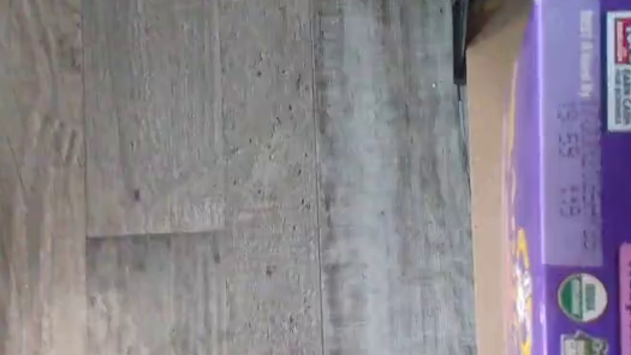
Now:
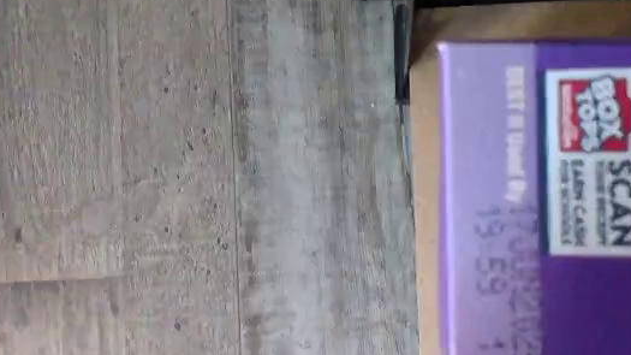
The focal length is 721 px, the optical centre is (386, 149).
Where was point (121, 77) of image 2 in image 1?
[222, 63]
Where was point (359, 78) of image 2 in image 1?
[422, 62]
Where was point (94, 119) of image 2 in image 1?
[199, 98]
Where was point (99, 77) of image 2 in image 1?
[203, 63]
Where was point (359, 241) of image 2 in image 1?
[422, 202]
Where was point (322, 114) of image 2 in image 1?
[390, 94]
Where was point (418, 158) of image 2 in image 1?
[473, 123]
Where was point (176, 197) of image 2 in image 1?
[267, 164]
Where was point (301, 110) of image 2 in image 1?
[372, 89]
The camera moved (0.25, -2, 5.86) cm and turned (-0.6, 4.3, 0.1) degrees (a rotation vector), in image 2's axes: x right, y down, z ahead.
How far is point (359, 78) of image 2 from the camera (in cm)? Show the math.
Same point in image 1: (422, 62)
Lens distortion: small
With the camera's turn undone = (422, 62) rotated by (0.6, -4.3, -0.1) degrees = (368, 54)
Parallax in y = 54 - 78 = -24 px
Pixels from centre = 54 - 149 = -95 px
Depth = (focal length * move down - pixels from centre * move ahead) / parallax = (721 * (-2) - (-95) * 5.86) / (-24) = (-1442 - (-556.7)) / (-24) = -885.3 / (-24) = 36.9 cm
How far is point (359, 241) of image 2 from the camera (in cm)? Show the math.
Same point in image 1: (422, 202)
Lens distortion: small
With the camera's turn undone = (422, 202) rotated by (0.6, -4.3, -0.1) degrees = (368, 194)
Parallax in y = 194 - 241 = -47 px
Pixels from centre = 194 - 149 = 45 px
Depth = (focal length * move down - pixels from centre * move ahead) / parallax = (721 * (-2) - 45 * 5.86) / (-47) = (-1442 - 263.7) / (-47) = -1705.7 / (-47) = 36.3 cm
